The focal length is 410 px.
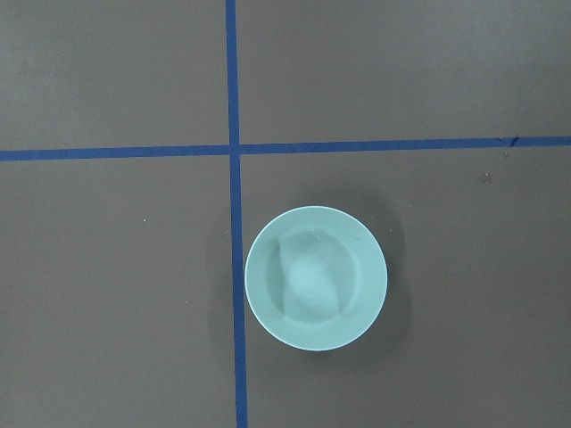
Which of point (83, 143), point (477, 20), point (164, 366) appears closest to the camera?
point (164, 366)

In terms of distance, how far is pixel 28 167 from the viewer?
39.5cm

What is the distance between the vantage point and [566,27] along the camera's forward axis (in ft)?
1.45

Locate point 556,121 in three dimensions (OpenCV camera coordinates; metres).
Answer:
(0.279, -0.097, 0.425)

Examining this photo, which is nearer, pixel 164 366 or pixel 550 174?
pixel 164 366

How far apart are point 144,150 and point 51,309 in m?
0.17

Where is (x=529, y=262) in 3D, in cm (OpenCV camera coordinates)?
(23.8, 4.6, 40.3)

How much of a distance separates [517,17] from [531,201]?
19.9 centimetres

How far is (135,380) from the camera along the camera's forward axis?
37.4 cm

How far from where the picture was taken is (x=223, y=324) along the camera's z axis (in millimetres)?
385

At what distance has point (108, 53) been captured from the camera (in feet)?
1.36

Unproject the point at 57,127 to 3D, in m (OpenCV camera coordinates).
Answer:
(-0.222, -0.085, 0.402)

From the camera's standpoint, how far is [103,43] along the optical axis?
41.6 centimetres

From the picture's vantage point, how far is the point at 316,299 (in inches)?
15.20

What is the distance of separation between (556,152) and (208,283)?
0.37 m

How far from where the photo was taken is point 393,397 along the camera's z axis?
15.02 inches

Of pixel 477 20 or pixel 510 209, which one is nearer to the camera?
pixel 510 209

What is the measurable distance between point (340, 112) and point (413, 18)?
13.2 cm

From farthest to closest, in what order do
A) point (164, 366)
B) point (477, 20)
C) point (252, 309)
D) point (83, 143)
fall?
point (477, 20), point (83, 143), point (164, 366), point (252, 309)

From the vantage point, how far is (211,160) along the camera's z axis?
1.326ft

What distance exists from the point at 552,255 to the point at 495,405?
154 millimetres

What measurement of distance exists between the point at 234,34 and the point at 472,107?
255mm
